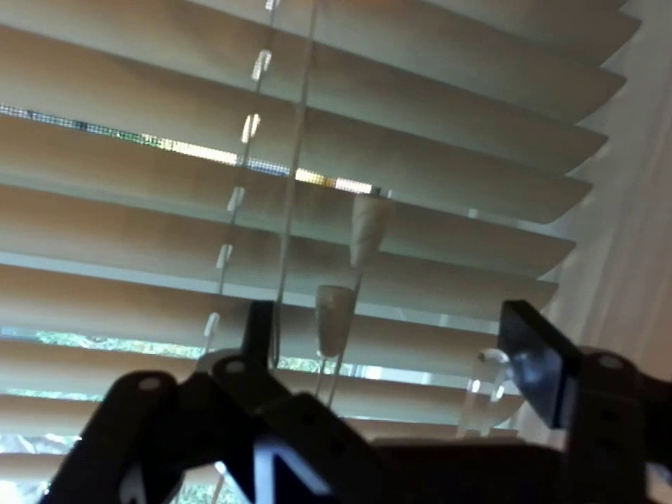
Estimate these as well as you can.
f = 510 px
> Say the depth of the companion tassel at (370, 227). (in cm) Reply in plain English.
The distance from the camera to the companion tassel at (370, 227) is 16.9 centimeters.
> Say the depth of the Venetian blind at (20, 204). (in cm) Reply in plain English.
The distance from the camera to the Venetian blind at (20, 204) is 13.6 centimeters.
> Say the depth of the spot at pixel (614, 23). (in cm) Reply in plain English.
The distance from the camera to the spot at pixel (614, 23) is 17.8 centimeters.
> Say the depth of the spot at pixel (565, 120). (in cm) Reply in plain English.
The distance from the camera to the spot at pixel (565, 120) is 18.4 centimeters.
> Say the depth of the spot at pixel (471, 33). (in cm) Reply in plain English.
The distance from the camera to the spot at pixel (471, 33) is 16.3 centimeters.
